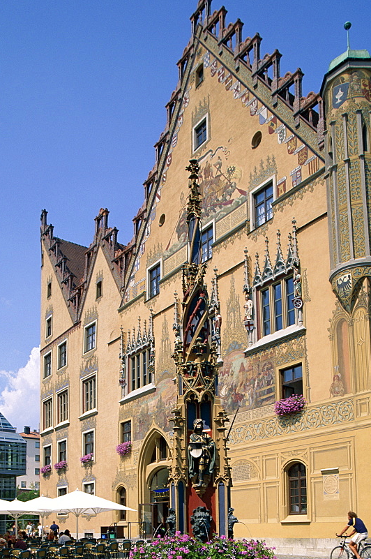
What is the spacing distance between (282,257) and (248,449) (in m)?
6.09

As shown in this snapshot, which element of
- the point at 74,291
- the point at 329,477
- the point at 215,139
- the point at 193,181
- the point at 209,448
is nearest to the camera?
the point at 209,448

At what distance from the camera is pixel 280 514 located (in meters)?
21.2

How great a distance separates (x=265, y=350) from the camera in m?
23.0

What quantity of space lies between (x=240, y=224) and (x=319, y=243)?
4598 mm

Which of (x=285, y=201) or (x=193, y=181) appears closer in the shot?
(x=193, y=181)

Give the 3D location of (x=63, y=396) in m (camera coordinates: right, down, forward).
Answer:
(-6.93, 6.63, 42.03)

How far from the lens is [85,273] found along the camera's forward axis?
40.1m

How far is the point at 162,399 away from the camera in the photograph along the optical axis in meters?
29.5

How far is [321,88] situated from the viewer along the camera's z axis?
22.1 meters

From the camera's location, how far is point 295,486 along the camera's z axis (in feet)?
69.6

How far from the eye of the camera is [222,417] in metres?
11.8

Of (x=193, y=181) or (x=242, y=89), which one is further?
(x=242, y=89)

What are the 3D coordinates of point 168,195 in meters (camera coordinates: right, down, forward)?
(-0.74, -3.65, 31.99)

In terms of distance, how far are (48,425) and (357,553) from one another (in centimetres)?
3039

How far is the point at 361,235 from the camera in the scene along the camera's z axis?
19.9 metres

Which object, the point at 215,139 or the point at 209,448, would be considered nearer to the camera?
the point at 209,448

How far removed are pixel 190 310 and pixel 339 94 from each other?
1134cm

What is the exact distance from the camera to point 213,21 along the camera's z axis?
29.9m

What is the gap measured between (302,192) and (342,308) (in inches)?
169

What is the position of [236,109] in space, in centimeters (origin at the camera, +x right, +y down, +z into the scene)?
(188, -621, 2704)

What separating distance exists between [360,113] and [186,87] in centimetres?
1249

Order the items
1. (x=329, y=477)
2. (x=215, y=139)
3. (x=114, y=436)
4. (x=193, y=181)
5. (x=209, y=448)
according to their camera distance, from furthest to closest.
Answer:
(x=114, y=436) → (x=215, y=139) → (x=329, y=477) → (x=193, y=181) → (x=209, y=448)
